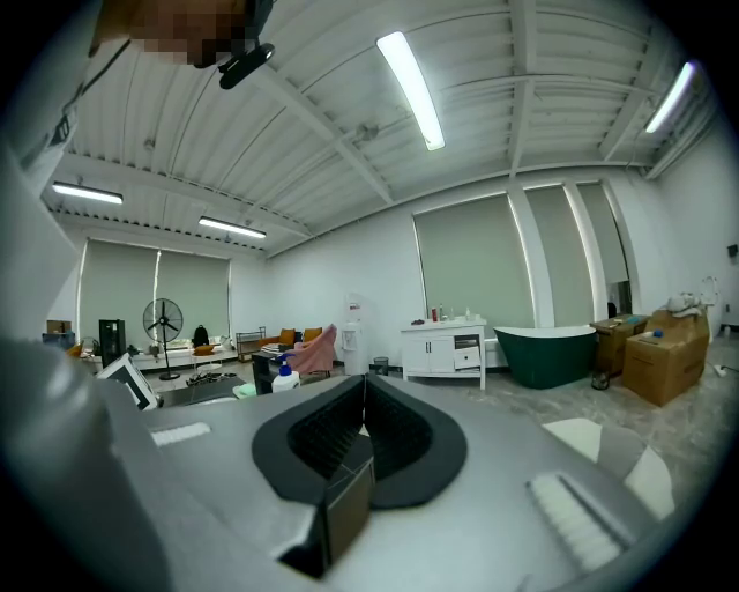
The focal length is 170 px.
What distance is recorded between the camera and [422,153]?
1768 millimetres

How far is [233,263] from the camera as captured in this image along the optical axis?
11.948 feet

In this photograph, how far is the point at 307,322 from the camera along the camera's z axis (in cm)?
351.2

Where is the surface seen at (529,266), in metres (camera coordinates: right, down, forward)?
(2.166, -0.320, 1.820)

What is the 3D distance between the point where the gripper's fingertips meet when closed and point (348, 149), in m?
2.07

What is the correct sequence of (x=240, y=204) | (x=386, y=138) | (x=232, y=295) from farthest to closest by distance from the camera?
1. (x=232, y=295)
2. (x=240, y=204)
3. (x=386, y=138)

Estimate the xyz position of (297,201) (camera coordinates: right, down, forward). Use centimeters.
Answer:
(-110.7, -141.8, 251.2)

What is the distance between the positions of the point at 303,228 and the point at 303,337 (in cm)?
221.2

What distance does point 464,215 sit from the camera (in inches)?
89.85

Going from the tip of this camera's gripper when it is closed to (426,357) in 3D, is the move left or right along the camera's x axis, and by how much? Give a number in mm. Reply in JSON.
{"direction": "right", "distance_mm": 701}

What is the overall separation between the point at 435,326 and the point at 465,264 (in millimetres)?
1068

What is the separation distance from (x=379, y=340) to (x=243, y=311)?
336.8 centimetres

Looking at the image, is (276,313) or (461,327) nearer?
(461,327)

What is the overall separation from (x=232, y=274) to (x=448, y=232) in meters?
4.63

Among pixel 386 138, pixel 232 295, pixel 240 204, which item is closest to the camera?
pixel 386 138

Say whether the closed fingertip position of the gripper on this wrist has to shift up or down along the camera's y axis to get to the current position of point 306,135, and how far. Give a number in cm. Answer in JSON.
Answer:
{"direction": "up", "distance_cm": 164.9}

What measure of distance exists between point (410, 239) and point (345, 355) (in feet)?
6.74

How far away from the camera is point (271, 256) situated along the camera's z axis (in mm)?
4139

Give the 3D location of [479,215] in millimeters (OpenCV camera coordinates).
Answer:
(1649, -1093, 2178)

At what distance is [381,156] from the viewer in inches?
71.43

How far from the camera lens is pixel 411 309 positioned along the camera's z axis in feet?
8.33

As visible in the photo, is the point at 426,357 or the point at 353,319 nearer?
the point at 426,357

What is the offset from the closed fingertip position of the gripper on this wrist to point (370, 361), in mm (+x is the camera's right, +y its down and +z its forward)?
(61, 1103, 2629)

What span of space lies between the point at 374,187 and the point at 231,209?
2130 millimetres

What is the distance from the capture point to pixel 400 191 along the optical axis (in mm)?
2451

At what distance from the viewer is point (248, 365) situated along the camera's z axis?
9.520 ft

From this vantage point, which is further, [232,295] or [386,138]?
[232,295]
